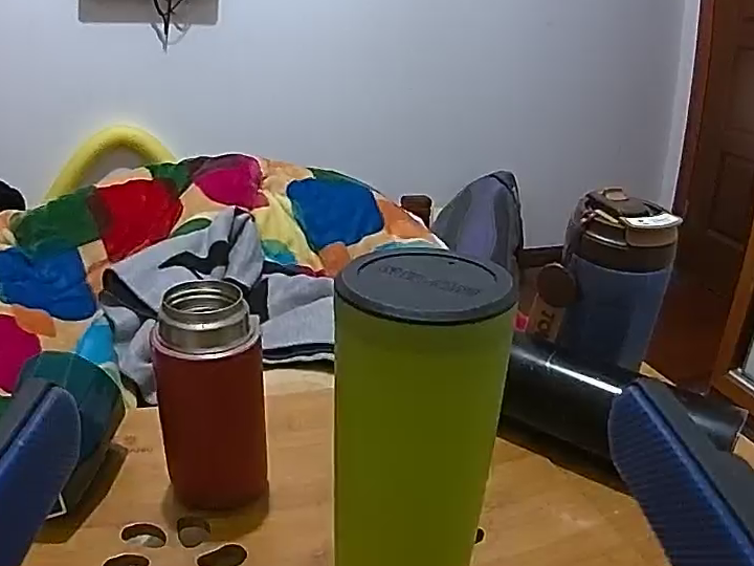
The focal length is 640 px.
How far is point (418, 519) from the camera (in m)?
0.225
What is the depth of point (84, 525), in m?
0.317
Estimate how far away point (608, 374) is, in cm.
38.9
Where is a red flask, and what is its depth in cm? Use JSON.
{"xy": [211, 396], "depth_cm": 31.9}
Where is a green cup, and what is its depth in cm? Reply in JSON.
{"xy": [417, 443], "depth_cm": 21.4}
